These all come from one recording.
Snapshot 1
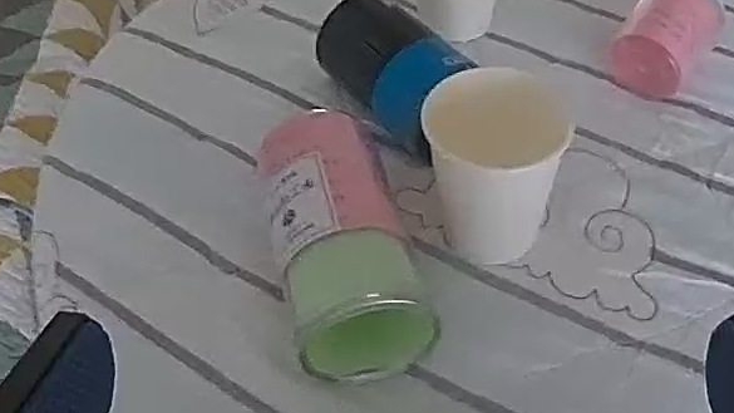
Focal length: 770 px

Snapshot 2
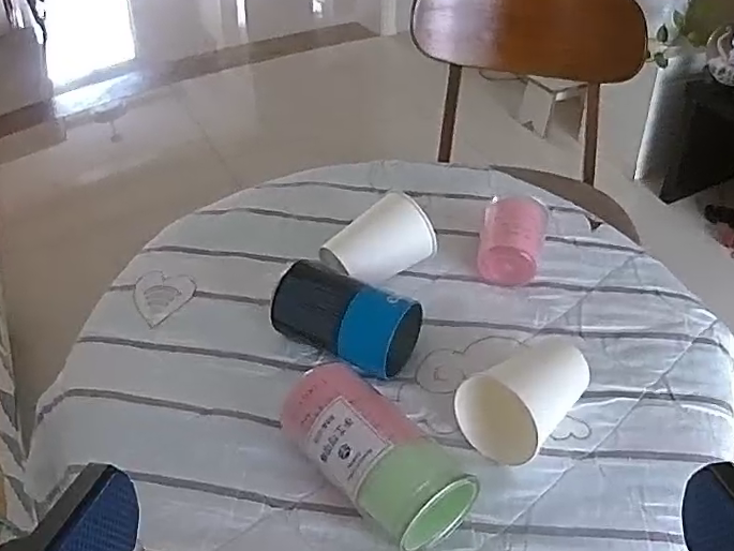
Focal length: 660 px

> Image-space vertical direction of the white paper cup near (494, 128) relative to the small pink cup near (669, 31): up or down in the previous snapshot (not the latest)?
down
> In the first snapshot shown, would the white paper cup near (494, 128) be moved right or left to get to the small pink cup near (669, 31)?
right
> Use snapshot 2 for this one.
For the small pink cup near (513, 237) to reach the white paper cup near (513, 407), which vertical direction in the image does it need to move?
down
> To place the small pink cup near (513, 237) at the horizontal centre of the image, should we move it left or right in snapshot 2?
left
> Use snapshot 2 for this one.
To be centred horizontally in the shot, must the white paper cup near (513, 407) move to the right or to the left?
left
